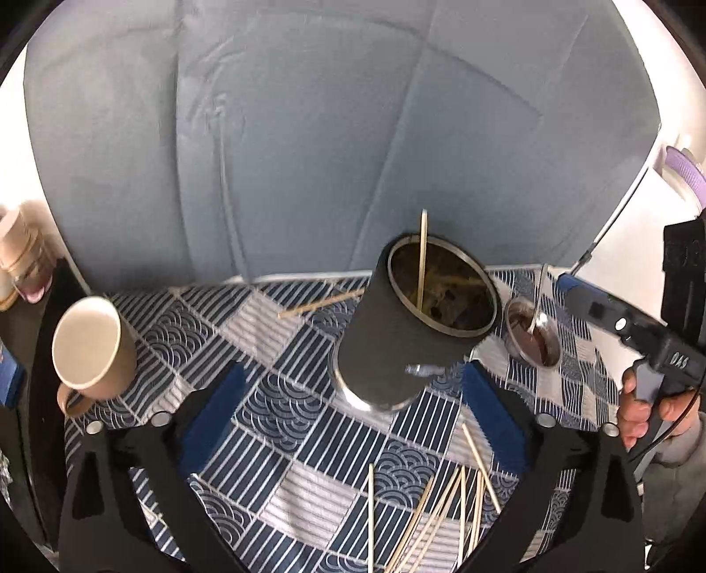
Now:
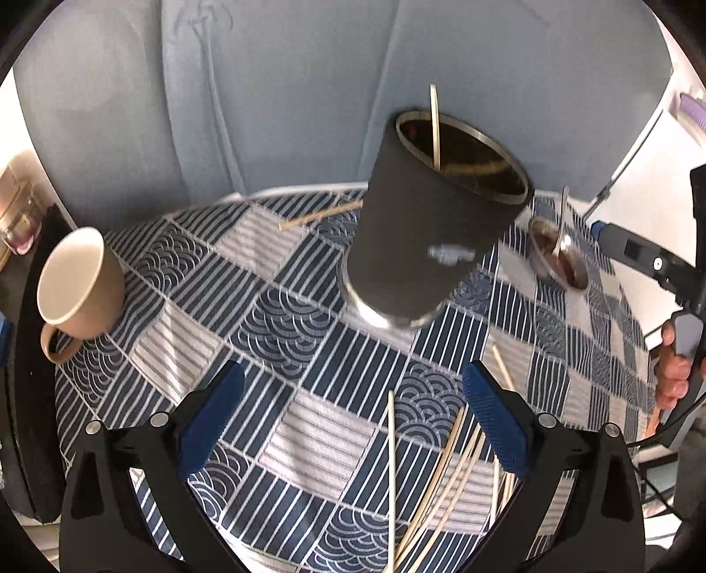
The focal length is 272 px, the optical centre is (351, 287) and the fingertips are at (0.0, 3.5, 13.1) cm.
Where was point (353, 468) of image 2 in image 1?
[338, 524]
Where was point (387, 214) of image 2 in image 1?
[375, 336]
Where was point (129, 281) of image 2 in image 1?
[139, 350]
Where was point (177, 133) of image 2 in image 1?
[186, 215]
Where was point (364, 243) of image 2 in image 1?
[354, 348]
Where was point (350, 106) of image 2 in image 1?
[348, 206]
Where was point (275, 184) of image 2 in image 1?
[275, 270]
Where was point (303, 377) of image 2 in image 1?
[298, 451]
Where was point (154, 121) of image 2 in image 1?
[165, 200]
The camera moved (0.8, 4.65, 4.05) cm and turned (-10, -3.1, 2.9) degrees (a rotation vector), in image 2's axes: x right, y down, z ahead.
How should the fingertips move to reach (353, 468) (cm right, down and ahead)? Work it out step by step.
In image 1: (338, 524)
Lens distortion: too large to triangulate
Depth by eye ≈ 18.1 cm
Right of the camera ≈ 0.2 cm
Down from the camera ≈ 14.4 cm
From the fingertips = (right, down, depth) − fingertips = (0.2, 14.4, 18.1) − (0.0, 3.5, 13.1) = (0.2, 10.9, 5.0) cm
Is that point where the fingertips would close? no
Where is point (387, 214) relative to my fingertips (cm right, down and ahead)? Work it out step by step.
In image 1: (375, 336)
Lens distortion: small
Corrected for the turn = (375, 336) rotated by (10, 3.1, -2.9) degrees = (391, 287)
Disparity in y = 287 − 214 = 73 px
Pixels from centre = 287 − 287 = 0 px
Depth = (focal length × move down − pixels from centre × move ahead) ÷ disparity = (272 × 4.65 − 0 × 4.05) ÷ 73 = (1264.8 − 0) ÷ 73 = 1264.8 ÷ 73 = 17.3 cm
Right of the camera ≈ 2.4 cm
Down from the camera ≈ -4.8 cm
From the fingertips = (right, down, depth) − fingertips = (2.4, -4.8, 17.3) − (0.0, 3.5, 13.1) = (2.4, -8.3, 4.2) cm
Is that point where the fingertips would close? no
